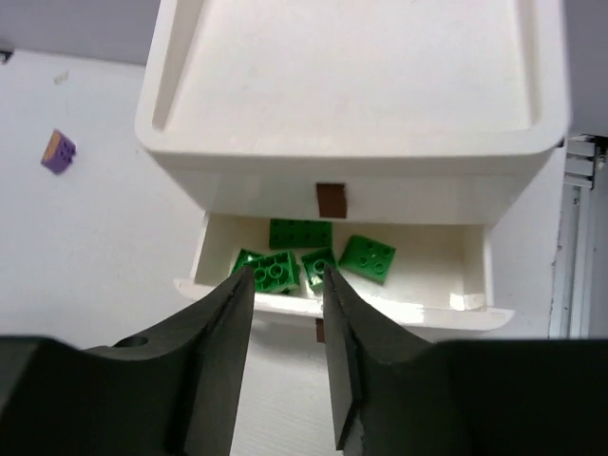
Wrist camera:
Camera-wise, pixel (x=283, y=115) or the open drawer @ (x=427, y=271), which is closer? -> Pixel (x=283, y=115), by the look of it.
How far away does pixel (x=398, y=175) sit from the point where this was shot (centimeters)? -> Estimated at 23.1 cm.
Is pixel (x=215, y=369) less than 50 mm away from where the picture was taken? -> No
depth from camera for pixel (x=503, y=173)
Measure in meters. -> Estimated at 0.220 m.
